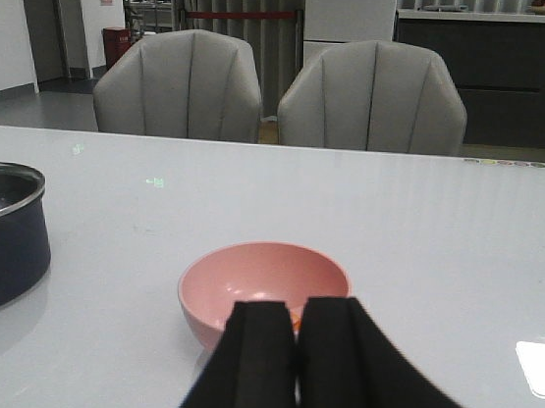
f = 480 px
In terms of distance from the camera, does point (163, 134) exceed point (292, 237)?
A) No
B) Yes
B
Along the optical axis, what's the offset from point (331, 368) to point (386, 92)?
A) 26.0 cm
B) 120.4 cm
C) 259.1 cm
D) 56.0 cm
B
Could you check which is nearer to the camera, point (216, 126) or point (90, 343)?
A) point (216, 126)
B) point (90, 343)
B
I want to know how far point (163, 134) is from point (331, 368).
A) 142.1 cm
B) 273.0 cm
A
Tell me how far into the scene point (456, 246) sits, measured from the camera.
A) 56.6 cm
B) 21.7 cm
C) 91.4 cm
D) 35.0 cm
A
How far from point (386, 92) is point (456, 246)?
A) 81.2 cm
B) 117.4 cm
A
